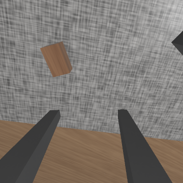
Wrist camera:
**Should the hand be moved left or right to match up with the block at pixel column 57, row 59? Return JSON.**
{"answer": "left"}

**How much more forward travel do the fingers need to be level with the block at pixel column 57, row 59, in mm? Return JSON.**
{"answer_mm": 103}

